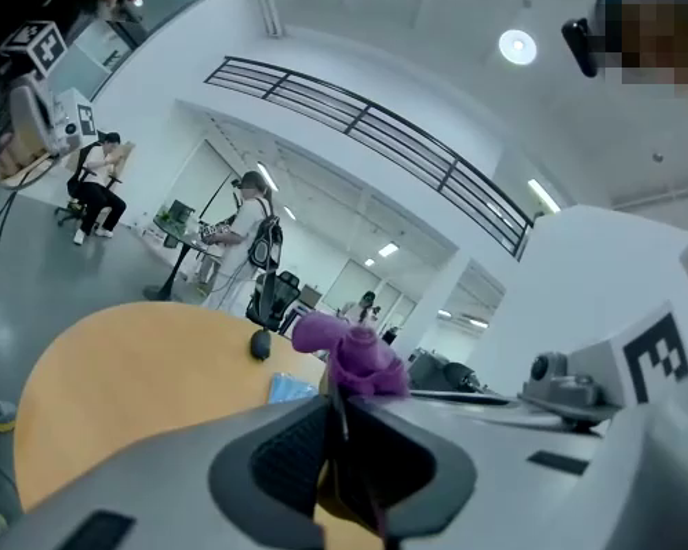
Let me know the depth of the spot at x=501, y=277.
=> Approximately 2.46 m.
Let me know the depth of the spot at x=221, y=375.
=> Approximately 0.44 m.
Let me know the depth of the spot at x=386, y=159.
=> Approximately 2.47 m.
Let me know the depth of the spot at x=399, y=186.
=> Approximately 2.46 m.
Let me know the depth of the spot at x=499, y=134.
=> Approximately 2.80 m.
Let me know the depth of the spot at x=179, y=167.
=> Approximately 3.42 m.
Estimate the camera's range to the spot at x=411, y=215.
=> Its depth is about 2.53 m.
